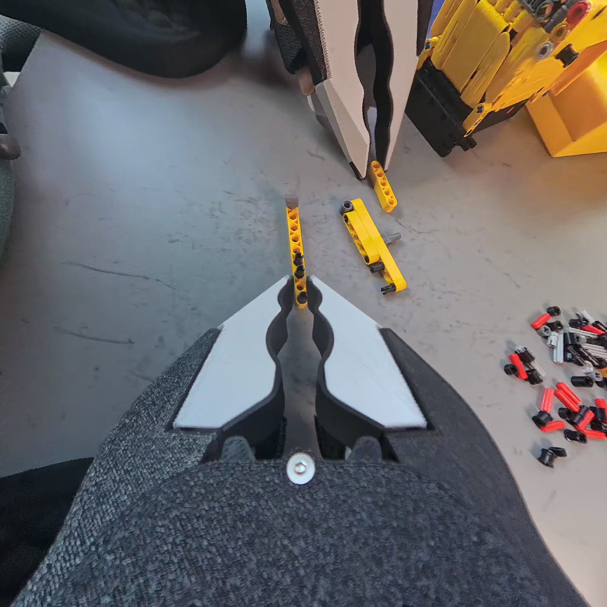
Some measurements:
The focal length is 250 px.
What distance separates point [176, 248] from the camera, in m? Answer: 0.154 m
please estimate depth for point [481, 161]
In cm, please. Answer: 22.1 cm
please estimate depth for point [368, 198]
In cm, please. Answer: 19.0 cm
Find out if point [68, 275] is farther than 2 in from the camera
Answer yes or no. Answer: yes
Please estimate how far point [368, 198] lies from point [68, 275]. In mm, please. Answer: 194 mm
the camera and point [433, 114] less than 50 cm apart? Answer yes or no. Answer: yes
